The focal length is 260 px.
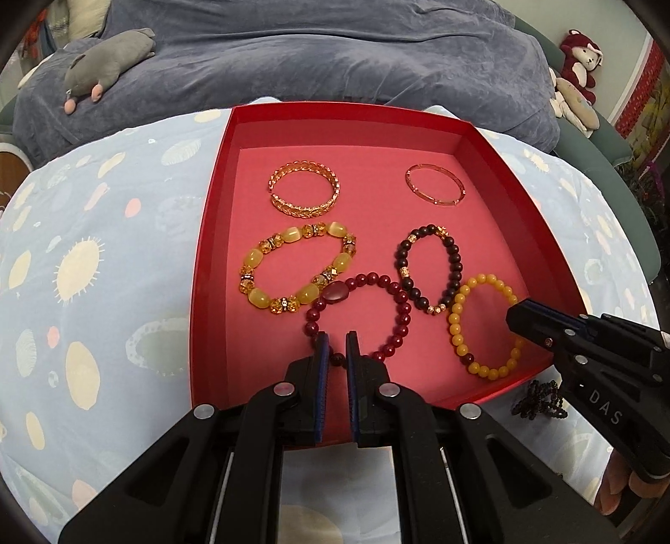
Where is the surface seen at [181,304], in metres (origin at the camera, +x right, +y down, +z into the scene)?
(-0.096, 0.020, 0.143)

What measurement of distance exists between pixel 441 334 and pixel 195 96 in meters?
0.777

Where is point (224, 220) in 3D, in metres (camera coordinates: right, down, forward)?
(-0.073, -0.034, 0.161)

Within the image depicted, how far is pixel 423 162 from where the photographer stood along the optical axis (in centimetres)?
24.2

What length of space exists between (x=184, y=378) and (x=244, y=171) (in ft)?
0.552

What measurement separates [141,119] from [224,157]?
0.694m

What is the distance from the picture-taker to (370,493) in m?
0.104

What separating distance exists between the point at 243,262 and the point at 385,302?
9.3 centimetres

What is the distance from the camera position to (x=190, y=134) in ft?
0.758

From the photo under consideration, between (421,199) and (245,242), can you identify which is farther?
(421,199)

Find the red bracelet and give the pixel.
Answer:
(357, 318)

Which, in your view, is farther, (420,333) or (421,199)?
(421,199)

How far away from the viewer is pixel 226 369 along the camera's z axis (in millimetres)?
128

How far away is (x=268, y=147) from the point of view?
8.78 inches

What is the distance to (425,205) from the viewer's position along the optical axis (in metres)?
0.211

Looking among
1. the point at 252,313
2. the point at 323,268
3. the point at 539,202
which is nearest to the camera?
the point at 252,313

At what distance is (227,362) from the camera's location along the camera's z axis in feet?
0.428

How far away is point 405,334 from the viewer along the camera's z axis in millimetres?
149
